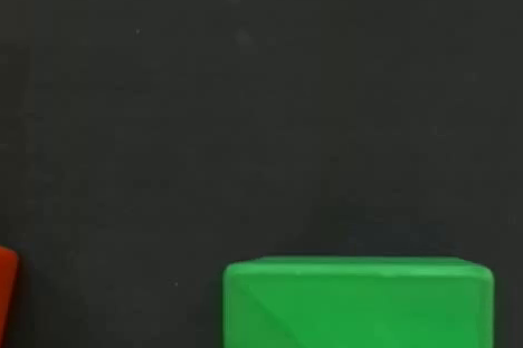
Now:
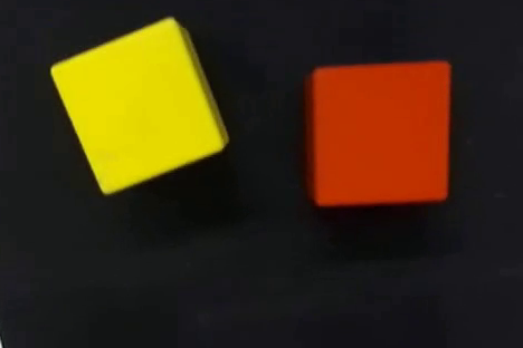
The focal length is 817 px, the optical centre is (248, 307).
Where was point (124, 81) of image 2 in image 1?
out of view
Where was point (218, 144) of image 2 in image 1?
out of view
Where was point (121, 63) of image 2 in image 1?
out of view
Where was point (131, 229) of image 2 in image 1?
out of view
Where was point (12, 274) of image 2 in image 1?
out of view
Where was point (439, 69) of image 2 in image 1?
out of view
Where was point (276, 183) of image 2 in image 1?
out of view
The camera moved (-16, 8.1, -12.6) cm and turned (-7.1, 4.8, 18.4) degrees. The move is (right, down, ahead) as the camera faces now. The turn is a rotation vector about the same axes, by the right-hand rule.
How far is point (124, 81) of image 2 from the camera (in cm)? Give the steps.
In image 1: out of view, so can't triangulate
Estimated depth ~ 29.4 cm
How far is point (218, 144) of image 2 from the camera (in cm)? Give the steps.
In image 1: out of view, so can't triangulate
Estimated depth ~ 29.9 cm
